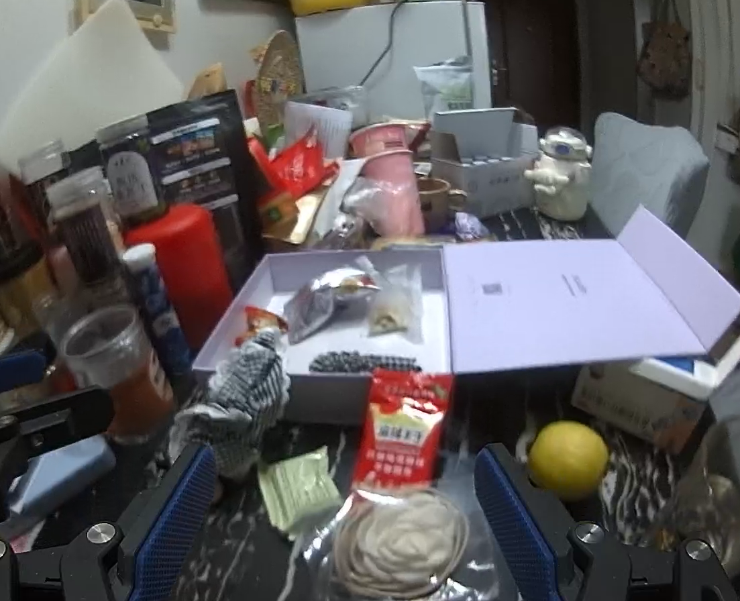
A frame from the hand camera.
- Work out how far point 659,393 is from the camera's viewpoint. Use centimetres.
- 26.2 cm
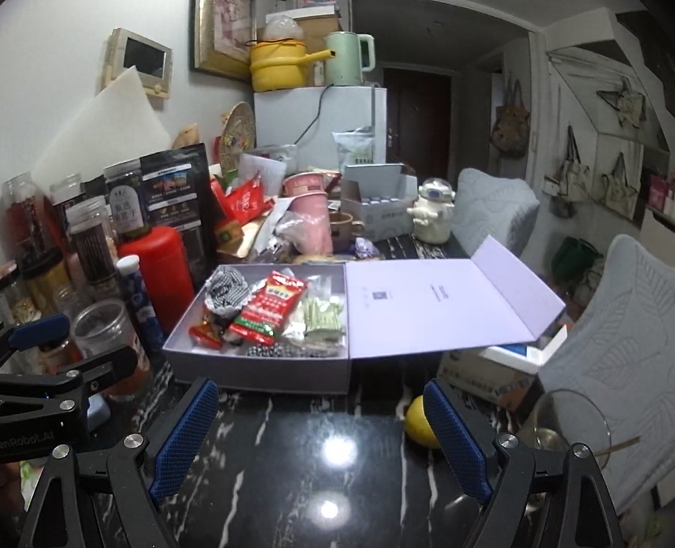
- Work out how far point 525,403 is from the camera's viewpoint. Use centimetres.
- 28.5 cm
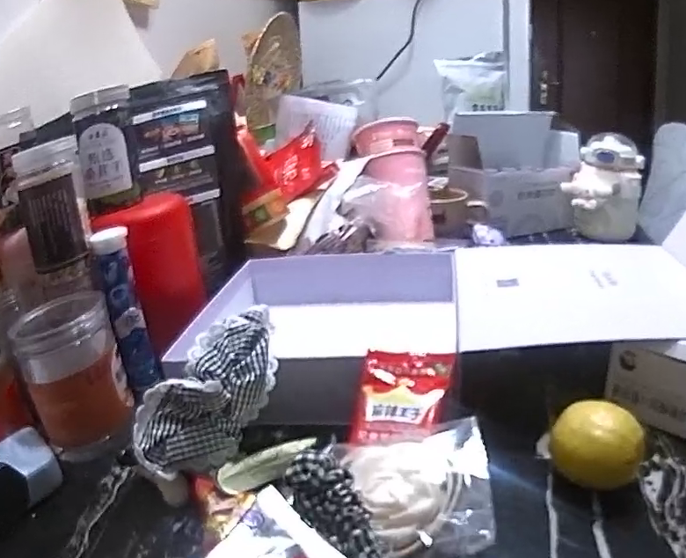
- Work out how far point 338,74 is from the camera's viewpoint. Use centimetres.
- 120.5 cm
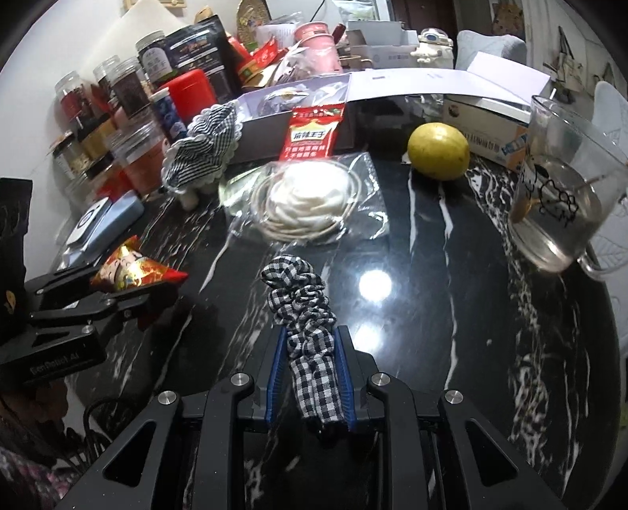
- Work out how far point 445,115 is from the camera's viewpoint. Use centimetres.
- 22.5 cm
